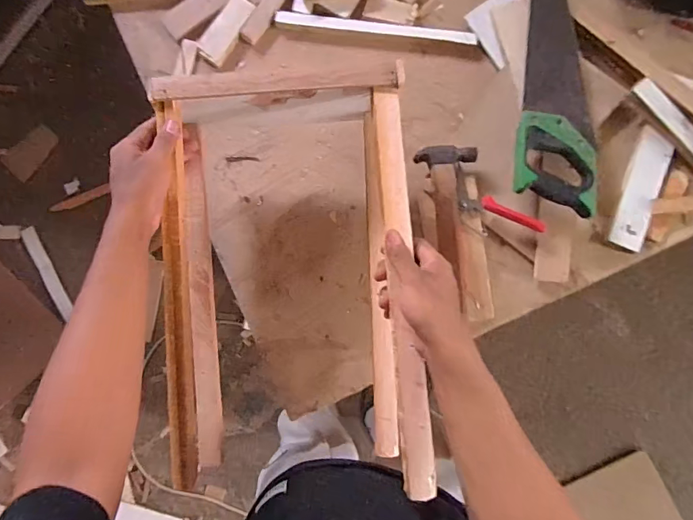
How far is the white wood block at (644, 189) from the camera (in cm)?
68.0
